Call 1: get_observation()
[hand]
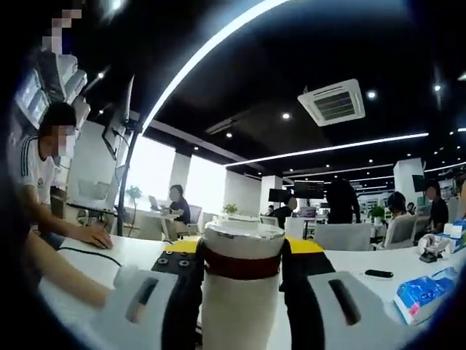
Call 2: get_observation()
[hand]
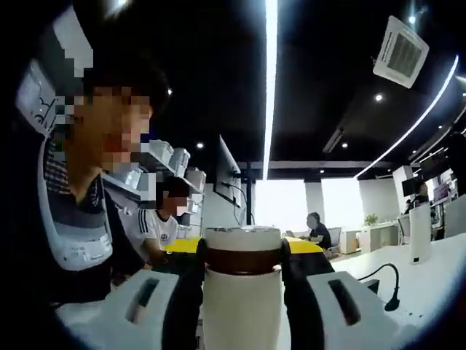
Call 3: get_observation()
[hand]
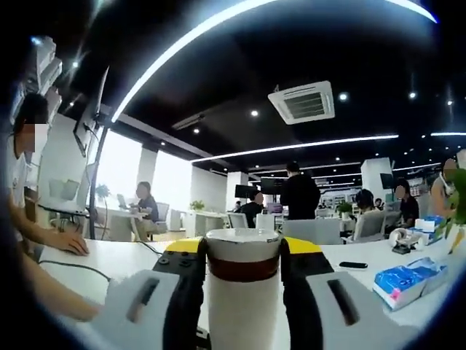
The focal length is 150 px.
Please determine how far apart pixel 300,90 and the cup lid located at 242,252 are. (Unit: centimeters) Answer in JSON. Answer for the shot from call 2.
{"value_cm": 261}

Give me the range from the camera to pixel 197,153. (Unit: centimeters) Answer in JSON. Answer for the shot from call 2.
{"value_cm": 401}

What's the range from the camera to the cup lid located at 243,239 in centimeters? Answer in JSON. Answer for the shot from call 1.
{"value_cm": 9}

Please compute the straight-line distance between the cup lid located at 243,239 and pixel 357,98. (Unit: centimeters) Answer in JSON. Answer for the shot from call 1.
{"value_cm": 266}

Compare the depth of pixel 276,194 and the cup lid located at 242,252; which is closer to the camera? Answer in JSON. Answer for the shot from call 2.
{"value": "cup lid located at 242,252"}

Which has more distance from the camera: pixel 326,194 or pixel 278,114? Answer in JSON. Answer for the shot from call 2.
{"value": "pixel 326,194"}

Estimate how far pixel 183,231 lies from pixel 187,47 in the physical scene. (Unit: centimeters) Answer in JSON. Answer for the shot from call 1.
{"value_cm": 283}

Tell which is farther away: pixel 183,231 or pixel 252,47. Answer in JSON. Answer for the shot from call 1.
{"value": "pixel 183,231"}

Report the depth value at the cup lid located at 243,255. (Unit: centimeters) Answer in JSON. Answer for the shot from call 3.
{"value_cm": 9}

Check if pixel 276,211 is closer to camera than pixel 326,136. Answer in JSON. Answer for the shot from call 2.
{"value": false}

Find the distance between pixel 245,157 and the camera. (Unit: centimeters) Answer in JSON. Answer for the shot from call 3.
{"value_cm": 550}

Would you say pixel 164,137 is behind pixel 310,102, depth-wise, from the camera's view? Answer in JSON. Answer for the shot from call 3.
{"value": true}

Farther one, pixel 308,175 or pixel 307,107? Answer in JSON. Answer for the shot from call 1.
{"value": "pixel 308,175"}

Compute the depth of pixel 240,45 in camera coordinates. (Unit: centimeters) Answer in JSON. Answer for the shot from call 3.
{"value_cm": 160}

